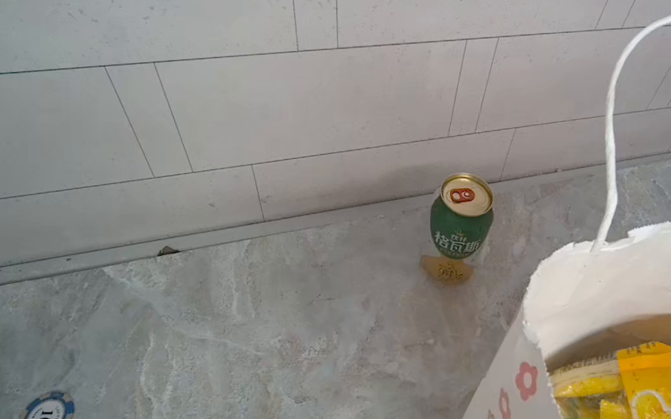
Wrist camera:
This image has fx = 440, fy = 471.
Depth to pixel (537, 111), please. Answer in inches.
21.5 in
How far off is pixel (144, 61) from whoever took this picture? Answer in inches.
16.6 in
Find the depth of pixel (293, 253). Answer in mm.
526 mm
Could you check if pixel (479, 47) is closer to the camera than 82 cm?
yes
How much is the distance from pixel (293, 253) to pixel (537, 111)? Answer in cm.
35.5 cm
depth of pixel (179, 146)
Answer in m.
0.491 m
